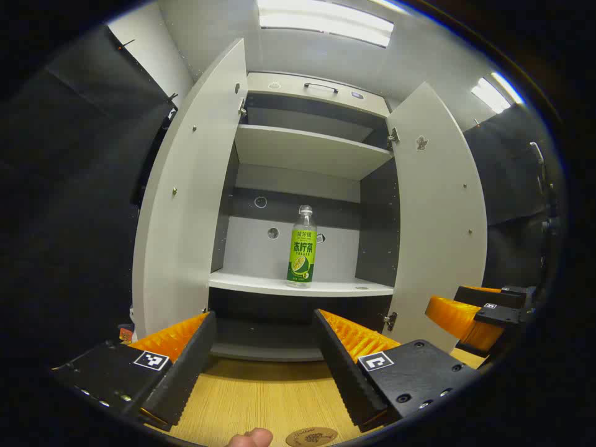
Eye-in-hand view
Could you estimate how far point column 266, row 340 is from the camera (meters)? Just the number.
0.449

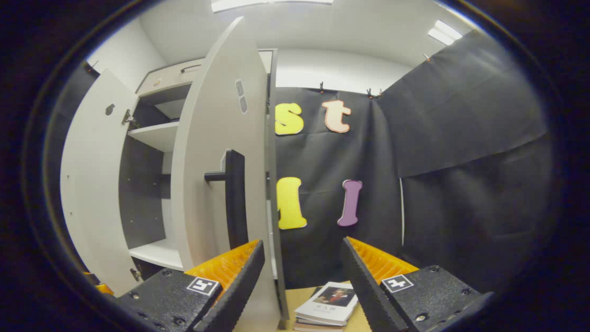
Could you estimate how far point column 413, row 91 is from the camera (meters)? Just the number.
0.730

